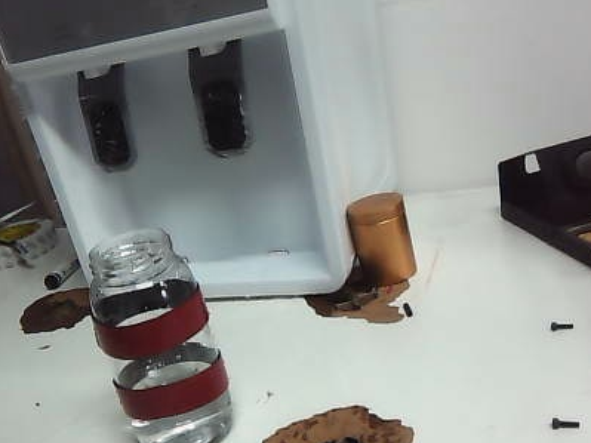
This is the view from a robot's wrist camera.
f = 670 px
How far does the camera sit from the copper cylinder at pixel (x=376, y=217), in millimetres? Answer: The copper cylinder at pixel (x=376, y=217) sits about 531 millimetres away.
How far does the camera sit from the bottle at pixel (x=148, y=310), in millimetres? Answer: The bottle at pixel (x=148, y=310) sits about 360 millimetres away.
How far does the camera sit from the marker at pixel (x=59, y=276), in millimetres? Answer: The marker at pixel (x=59, y=276) sits about 725 millimetres away.
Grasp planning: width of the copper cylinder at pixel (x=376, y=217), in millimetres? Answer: Maybe 45 millimetres.
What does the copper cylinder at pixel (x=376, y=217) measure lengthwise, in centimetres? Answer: I'd say 7.4 centimetres.
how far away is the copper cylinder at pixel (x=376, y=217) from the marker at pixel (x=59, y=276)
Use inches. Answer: About 14.4 inches, straight-line.
